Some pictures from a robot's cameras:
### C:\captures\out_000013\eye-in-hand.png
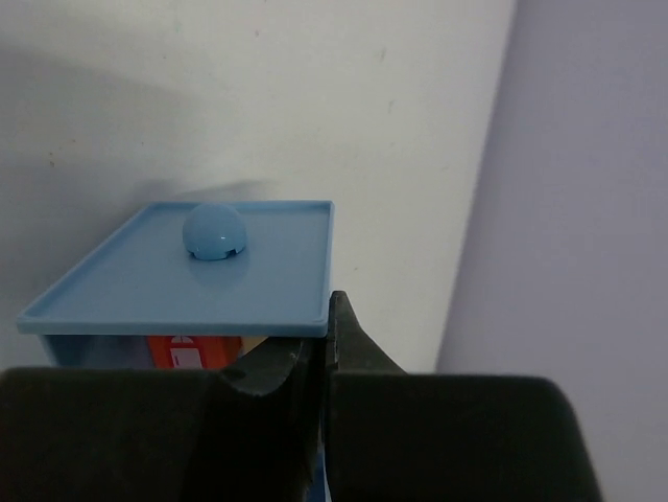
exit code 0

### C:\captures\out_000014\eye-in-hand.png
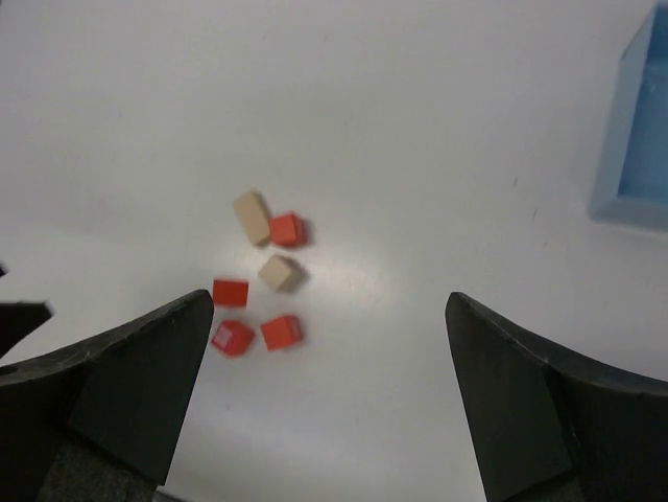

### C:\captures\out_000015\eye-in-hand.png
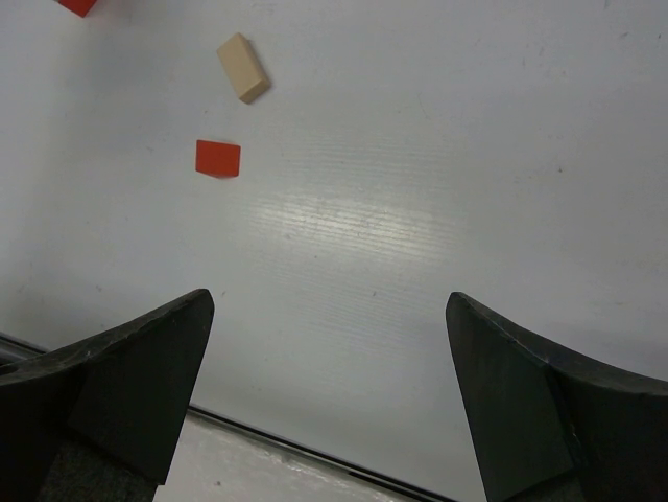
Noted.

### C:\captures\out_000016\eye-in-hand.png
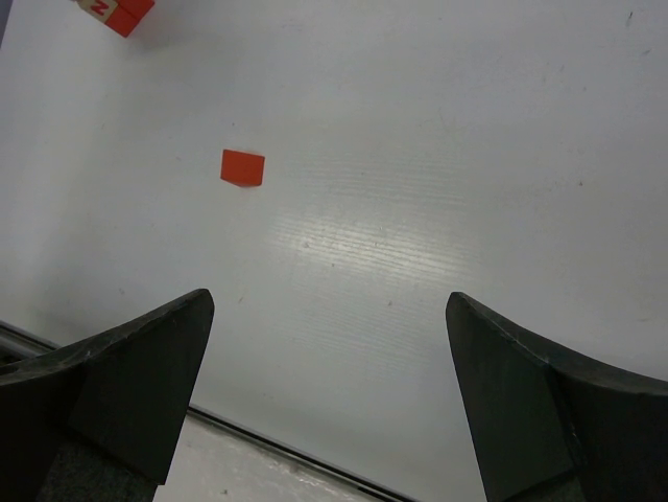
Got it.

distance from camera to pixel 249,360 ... 372 millimeters
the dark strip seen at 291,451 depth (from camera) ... 345 millimeters
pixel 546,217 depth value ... 287 millimeters
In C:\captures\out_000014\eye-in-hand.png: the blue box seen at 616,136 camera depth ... 339 millimeters
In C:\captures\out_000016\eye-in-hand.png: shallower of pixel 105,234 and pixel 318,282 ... pixel 318,282
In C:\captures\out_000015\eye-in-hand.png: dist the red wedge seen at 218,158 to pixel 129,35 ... 207 millimeters
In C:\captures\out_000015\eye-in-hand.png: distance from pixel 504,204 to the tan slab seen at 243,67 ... 255 millimeters
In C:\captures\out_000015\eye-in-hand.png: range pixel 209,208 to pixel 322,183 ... 118 millimeters
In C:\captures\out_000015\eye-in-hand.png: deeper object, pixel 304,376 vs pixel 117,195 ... pixel 117,195
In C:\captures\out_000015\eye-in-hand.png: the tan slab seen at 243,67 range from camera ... 367 millimeters
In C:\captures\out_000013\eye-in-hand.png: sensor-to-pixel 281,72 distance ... 199 millimeters
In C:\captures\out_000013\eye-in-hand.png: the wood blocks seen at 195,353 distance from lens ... 126 millimeters
